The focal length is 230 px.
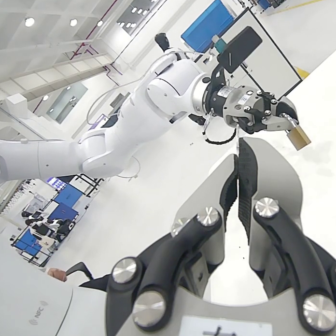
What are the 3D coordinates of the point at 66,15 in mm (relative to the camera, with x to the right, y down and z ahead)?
(-2160, -3238, 5148)

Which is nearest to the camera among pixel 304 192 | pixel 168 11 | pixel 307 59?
pixel 304 192

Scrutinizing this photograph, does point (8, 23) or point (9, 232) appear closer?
point (8, 23)

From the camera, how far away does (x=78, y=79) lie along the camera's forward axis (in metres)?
6.10

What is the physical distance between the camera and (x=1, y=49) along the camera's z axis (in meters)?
4.62

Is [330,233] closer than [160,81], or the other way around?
[330,233]

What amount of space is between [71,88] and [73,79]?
0.27 m

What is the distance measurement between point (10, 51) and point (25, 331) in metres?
5.69

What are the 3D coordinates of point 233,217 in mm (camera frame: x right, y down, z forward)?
(140, 103, 471)

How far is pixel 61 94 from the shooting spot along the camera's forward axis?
6237mm

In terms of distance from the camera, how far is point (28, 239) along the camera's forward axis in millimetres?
5059

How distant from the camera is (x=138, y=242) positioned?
2.82m

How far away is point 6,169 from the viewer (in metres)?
0.53

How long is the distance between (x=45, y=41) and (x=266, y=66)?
529.1 centimetres

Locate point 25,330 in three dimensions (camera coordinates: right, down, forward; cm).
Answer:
(-21.6, 24.7, 39.6)

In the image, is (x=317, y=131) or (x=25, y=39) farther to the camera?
(x=25, y=39)

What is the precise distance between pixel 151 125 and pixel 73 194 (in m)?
5.24

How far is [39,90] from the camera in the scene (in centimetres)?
553.0

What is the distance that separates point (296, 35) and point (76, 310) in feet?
13.63

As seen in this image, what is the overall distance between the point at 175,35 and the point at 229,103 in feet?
21.14

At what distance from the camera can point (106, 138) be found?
515 millimetres

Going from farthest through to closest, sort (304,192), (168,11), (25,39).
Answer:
(168,11)
(25,39)
(304,192)

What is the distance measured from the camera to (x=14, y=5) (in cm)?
402.0
